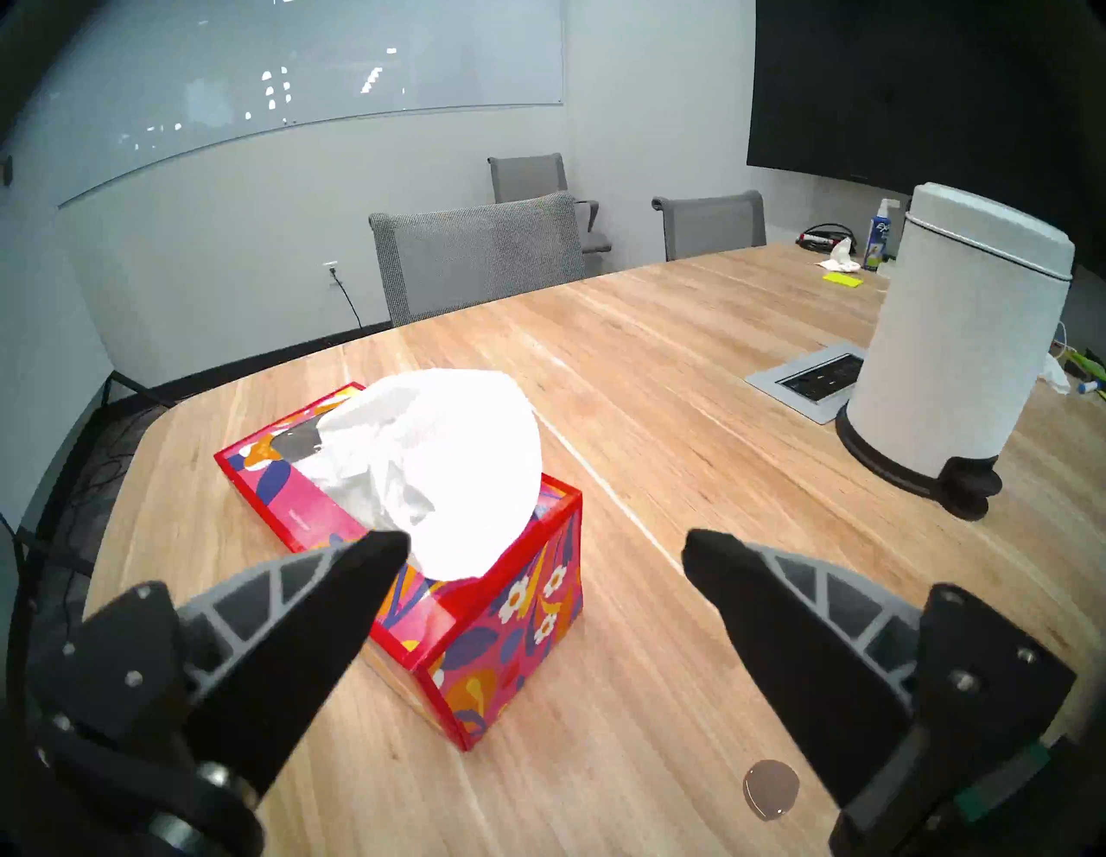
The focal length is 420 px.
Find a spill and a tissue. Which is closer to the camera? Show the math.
Spill: pixel (771, 788), depth ≈ 19.4 cm
Tissue: pixel (443, 460), depth ≈ 21.5 cm
Comparison: 19.4 < 21.5
Answer: spill
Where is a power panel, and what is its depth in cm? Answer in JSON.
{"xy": [808, 382], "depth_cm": 53.3}
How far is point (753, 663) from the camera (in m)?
0.080
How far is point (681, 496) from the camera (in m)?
0.381
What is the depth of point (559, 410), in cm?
50.2
